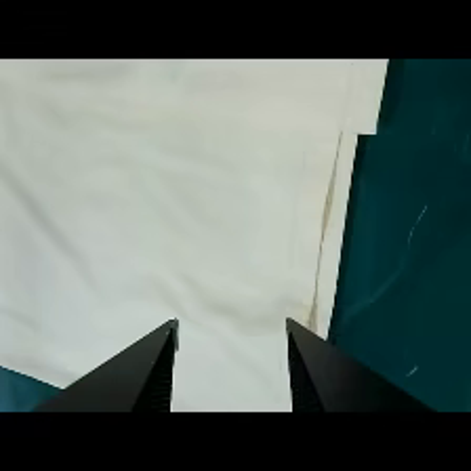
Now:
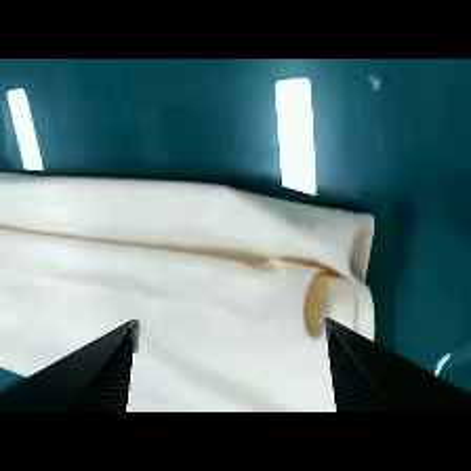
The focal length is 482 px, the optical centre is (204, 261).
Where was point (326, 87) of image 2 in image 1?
out of view
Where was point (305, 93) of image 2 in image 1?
out of view
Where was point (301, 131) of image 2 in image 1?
out of view
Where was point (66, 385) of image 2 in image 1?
on the gripper
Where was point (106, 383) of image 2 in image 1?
on the gripper
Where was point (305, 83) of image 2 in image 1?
out of view
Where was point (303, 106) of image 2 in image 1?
out of view
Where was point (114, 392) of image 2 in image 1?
on the gripper
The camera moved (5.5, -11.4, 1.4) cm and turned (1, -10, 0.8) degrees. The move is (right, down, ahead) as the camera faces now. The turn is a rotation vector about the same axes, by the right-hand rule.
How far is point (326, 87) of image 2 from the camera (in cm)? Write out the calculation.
Same point in image 1: out of view, so can't triangulate
Depth ~ 23.1 cm
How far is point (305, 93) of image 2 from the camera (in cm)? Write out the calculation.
Same point in image 1: out of view, so can't triangulate
Depth ~ 23.7 cm
